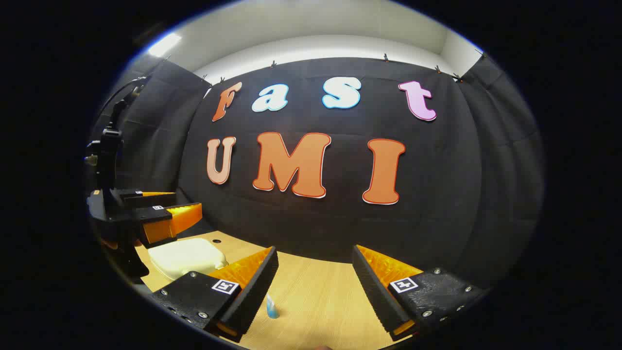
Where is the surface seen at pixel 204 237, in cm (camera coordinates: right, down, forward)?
(-64.2, 38.6, 69.1)

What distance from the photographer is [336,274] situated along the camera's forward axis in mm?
554

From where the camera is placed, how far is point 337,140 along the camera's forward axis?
0.612 metres

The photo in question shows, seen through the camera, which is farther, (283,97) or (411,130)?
(283,97)

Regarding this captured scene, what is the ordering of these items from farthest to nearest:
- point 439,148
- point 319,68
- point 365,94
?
point 319,68, point 365,94, point 439,148

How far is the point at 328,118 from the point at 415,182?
0.477 meters

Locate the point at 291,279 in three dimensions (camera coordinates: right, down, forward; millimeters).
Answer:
(-87, 444, 492)

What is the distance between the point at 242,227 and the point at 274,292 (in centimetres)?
47.4

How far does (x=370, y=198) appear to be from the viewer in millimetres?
588

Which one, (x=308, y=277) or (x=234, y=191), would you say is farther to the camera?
(x=234, y=191)

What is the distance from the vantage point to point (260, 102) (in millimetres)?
742

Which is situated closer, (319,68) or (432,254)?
(432,254)

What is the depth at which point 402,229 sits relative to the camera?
559 mm

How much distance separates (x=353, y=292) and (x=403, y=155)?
24.97 inches

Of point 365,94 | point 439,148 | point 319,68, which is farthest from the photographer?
point 319,68

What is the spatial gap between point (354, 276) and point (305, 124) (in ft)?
2.580

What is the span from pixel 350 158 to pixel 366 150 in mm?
77

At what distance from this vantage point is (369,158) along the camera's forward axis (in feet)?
1.914

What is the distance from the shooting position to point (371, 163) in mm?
582

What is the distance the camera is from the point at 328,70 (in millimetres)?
641

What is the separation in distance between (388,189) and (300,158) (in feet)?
1.278

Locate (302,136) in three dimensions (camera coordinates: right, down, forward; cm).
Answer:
(-4.7, -21.5, 64.9)

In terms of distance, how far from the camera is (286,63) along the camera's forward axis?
72.5cm
